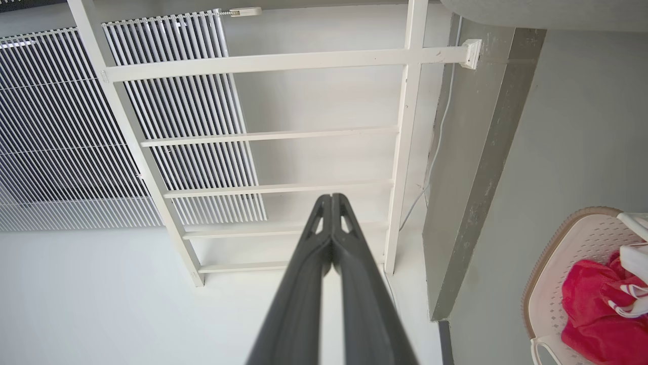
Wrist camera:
Prompt: How far back from the lens is the spot at (276, 162)? Use millimeters. Leave out the unit.
Response: 1103

Prompt: Taking the spot at (600, 239) as the closer one, how much farther is the spot at (89, 104)? Use millimeters. Leave out the unit.
Response: 507

Prompt: What's nearer the camera in this picture, the spot at (56, 23) or the spot at (65, 199)?
Response: spot at (56, 23)

Prompt: how far apart the spot at (65, 199) and the spot at (354, 84)
Use millimeters. Leave out the unit.
Response: 1395

